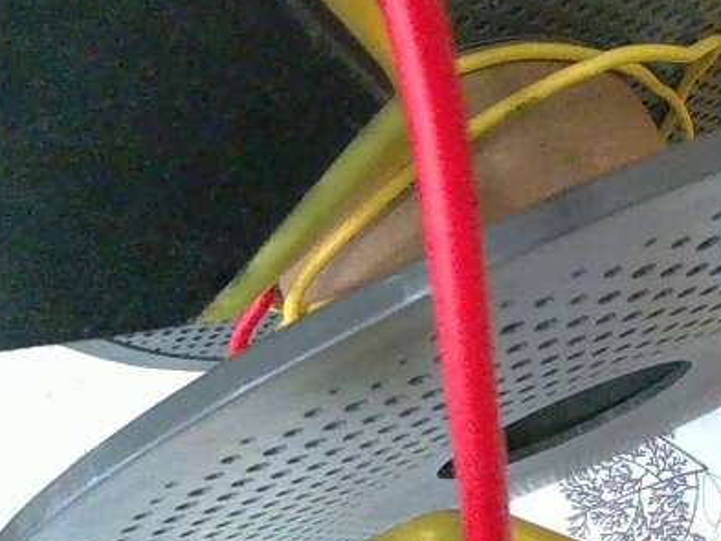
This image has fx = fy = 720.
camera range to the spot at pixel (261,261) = 3 inches
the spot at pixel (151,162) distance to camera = 2 inches
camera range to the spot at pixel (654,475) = 9 inches
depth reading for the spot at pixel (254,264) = 3 inches
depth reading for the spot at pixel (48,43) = 2 inches
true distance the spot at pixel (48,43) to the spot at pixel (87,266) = 1 inch
